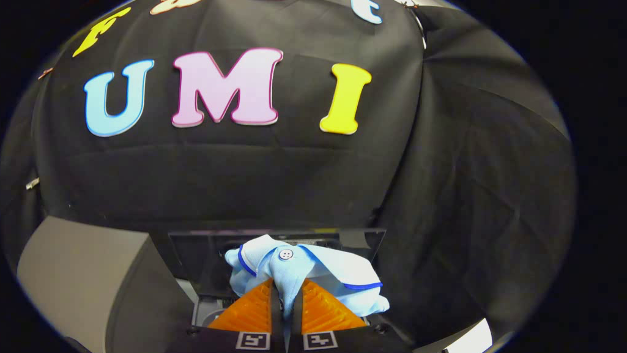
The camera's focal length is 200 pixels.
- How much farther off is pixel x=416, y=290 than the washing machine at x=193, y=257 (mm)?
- around 410 mm
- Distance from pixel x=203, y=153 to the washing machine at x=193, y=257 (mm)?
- around 448 mm
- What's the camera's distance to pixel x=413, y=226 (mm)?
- around 773 mm
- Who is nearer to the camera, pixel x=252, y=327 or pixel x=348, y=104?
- pixel x=252, y=327
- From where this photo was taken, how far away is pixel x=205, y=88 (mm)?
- around 512 mm
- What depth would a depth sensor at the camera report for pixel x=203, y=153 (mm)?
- around 601 mm
